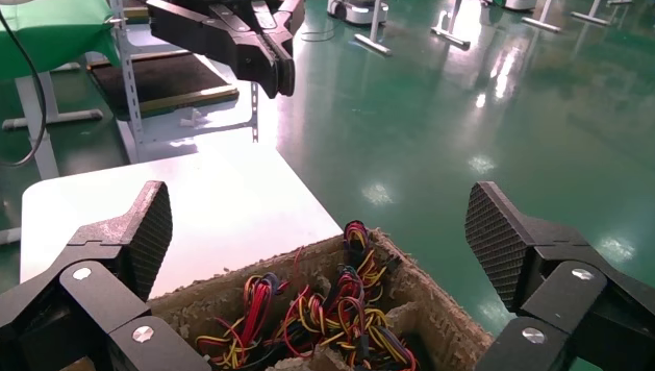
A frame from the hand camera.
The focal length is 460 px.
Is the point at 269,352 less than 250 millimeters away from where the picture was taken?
no
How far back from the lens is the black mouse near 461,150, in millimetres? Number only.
not in view
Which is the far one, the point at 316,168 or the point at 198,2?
point at 316,168
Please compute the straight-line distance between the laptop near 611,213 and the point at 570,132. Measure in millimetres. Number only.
not in the image
